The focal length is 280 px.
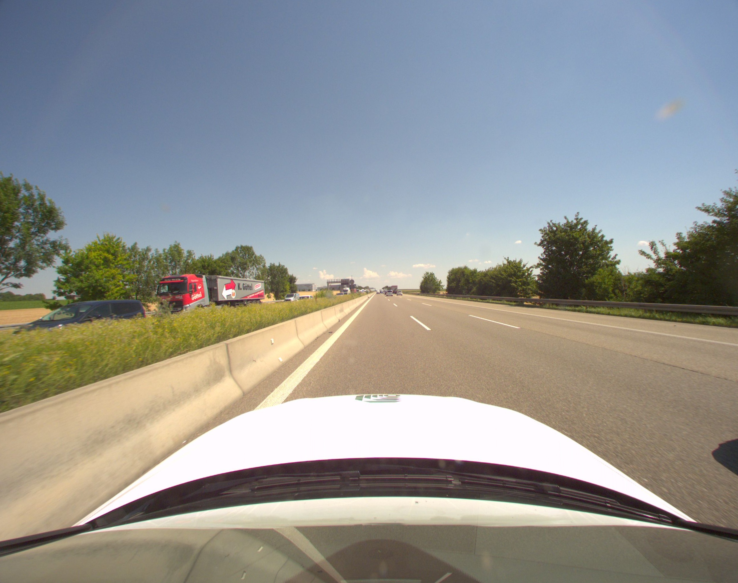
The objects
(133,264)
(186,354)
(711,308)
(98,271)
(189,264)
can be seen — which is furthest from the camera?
(189,264)

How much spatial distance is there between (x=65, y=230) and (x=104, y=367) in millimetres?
28386

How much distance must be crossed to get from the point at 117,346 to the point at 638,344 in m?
11.0

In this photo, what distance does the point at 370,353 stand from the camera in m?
6.86

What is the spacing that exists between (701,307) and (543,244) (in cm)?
1616

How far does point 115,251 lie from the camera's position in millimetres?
25616

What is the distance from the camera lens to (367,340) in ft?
28.4

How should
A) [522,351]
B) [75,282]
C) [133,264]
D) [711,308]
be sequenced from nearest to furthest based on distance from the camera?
[522,351]
[711,308]
[75,282]
[133,264]

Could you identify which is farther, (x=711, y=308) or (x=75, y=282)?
(x=75, y=282)

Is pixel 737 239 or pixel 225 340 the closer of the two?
pixel 225 340

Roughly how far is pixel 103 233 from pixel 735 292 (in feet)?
143

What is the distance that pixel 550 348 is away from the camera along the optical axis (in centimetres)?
717

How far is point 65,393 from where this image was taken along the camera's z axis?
211 cm

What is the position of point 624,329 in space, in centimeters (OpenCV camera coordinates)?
(927, 146, 1023)

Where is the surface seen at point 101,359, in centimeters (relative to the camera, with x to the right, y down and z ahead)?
(-280, 70, 283)

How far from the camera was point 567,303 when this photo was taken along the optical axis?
2020 centimetres

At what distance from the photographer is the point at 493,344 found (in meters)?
7.75

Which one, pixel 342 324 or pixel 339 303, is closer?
pixel 342 324

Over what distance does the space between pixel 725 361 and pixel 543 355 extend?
3.37 meters

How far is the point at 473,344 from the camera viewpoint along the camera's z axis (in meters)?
7.87

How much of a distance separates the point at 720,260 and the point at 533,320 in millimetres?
8732

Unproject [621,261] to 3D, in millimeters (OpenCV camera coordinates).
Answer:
(21023, -2382, 23421)

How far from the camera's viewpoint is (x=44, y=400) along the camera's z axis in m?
2.07
